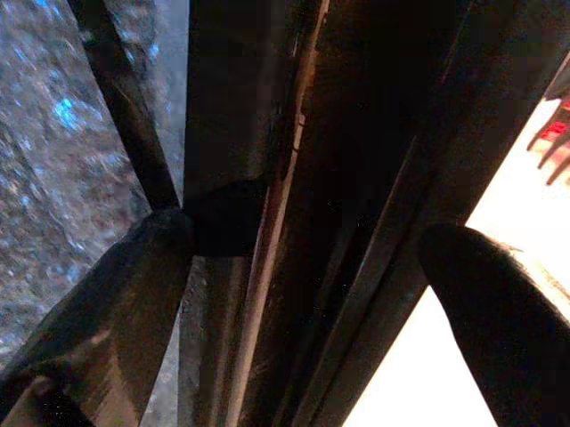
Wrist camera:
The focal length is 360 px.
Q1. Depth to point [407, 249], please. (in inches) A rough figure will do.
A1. Approx. 5 in

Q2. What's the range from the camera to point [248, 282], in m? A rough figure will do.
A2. Approx. 0.11 m

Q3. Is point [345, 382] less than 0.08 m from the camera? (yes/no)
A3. No

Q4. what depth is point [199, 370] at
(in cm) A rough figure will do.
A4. Approx. 14 cm

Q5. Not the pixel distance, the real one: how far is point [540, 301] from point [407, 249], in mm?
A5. Approx. 53 mm

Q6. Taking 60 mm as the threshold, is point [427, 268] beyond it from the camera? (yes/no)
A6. Yes

